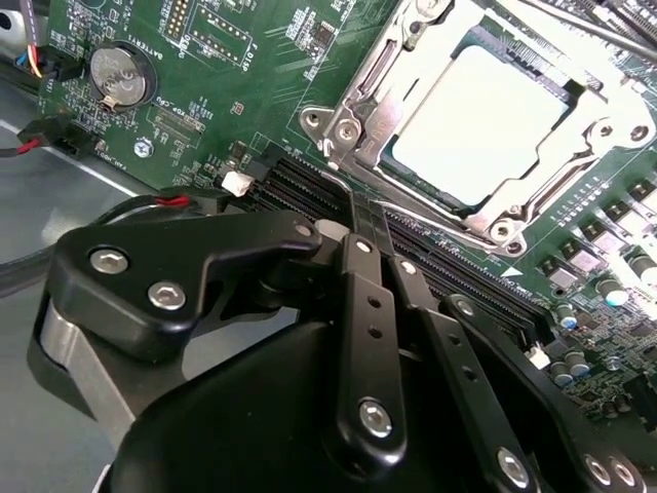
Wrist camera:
<question>Please tell me the depth of the surface at (379, 124) as seen from the camera. A rough figure will do.</question>
<answer>14 cm</answer>
<question>For the log: distance between the surface at (280, 222) and the cpu cover at (359, 117)? A rough figure will do.</question>
<answer>5 cm</answer>
<question>What's the distance from my viewpoint to the cpu cover at (359, 117)? A rough figure will do.</question>
<answer>14 cm</answer>
<question>Depth estimate for the surface at (515, 229), please. A rough figure will do.</question>
<answer>15 cm</answer>
